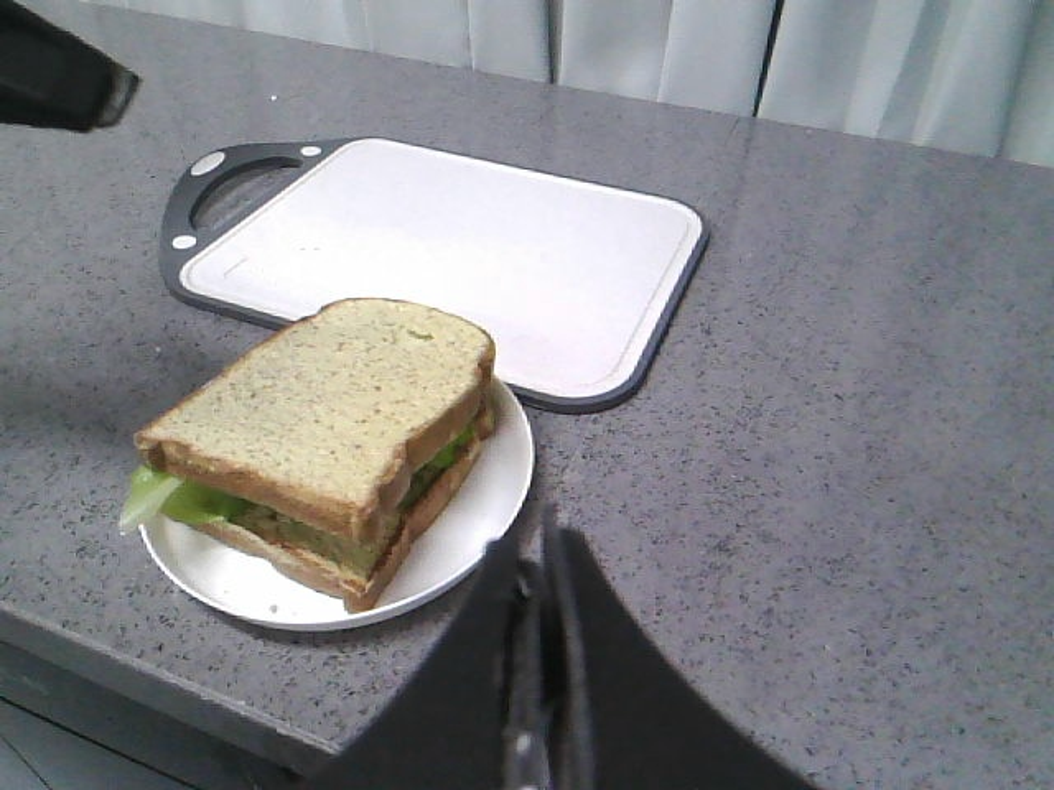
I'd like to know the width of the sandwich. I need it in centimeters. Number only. 12.4
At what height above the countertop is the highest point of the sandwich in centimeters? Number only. 7.0
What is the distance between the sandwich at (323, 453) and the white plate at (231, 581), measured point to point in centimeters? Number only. 8.1
